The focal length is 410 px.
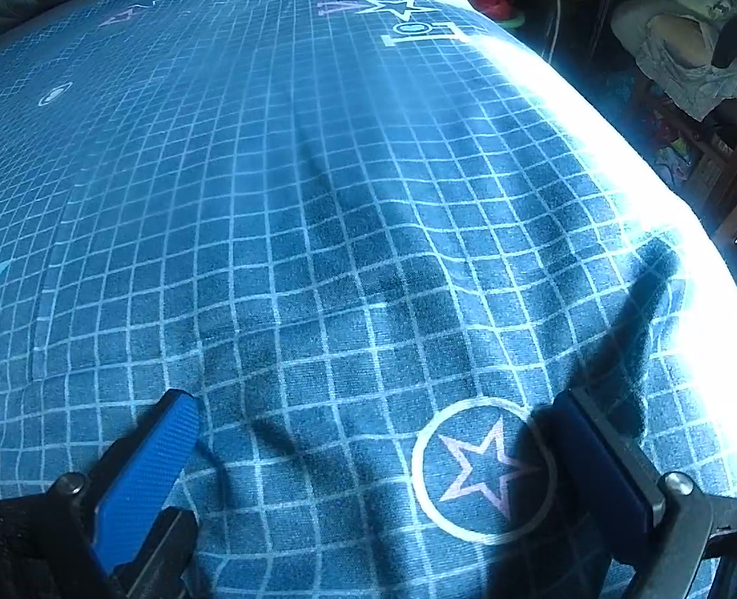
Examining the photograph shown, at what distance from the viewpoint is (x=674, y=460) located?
0.292ft

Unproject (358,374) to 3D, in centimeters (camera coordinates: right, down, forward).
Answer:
(-0.3, 2.0, 11.3)

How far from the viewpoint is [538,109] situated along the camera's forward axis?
0.177m

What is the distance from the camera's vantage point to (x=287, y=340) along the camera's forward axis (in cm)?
12.0

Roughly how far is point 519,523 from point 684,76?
876mm

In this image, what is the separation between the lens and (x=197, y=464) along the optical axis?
0.339 feet

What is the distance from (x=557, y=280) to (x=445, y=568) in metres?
0.095

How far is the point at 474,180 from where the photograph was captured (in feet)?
0.516

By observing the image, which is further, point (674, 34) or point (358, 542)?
point (674, 34)

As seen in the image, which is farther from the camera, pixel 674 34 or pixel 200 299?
pixel 674 34

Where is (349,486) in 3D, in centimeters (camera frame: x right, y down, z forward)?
(-0.5, 4.7, 9.6)

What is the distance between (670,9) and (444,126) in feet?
2.701

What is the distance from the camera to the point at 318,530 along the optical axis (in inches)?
3.62

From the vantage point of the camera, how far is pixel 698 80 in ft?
1.694

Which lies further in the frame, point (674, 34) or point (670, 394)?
point (674, 34)

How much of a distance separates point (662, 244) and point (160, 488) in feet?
0.570

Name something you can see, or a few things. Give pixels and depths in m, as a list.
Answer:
- circled star [482,473]: 0.098 m

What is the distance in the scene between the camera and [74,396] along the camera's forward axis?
0.110 metres
